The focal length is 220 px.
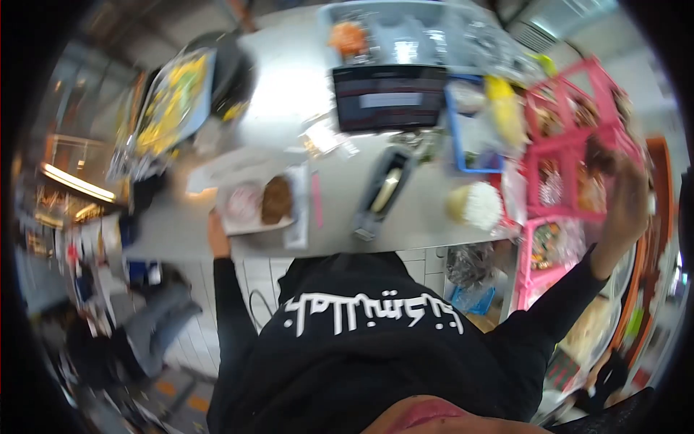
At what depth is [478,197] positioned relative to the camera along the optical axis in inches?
16.80

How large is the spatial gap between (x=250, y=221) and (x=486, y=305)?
1.415 metres

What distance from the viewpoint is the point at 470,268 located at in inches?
44.16

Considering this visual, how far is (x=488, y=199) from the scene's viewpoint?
42.5 centimetres

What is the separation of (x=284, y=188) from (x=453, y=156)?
41.6 cm

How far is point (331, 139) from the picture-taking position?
1.591ft

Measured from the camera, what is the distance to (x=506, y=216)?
0.488 metres

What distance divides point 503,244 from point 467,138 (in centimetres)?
94.1

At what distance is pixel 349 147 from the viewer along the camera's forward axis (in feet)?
1.620

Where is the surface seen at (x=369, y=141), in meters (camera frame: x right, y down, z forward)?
(0.032, -0.192, 0.497)

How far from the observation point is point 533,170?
0.471m

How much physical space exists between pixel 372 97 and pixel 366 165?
0.160 m

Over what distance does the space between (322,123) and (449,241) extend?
2.098 ft

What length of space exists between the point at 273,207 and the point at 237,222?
3.78 inches

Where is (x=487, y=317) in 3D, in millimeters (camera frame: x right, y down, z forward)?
(878, 627, 1192)

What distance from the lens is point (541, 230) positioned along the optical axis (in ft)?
1.604

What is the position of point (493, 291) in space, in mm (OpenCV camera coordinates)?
(889, 439, 1189)

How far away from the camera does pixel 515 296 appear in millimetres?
552
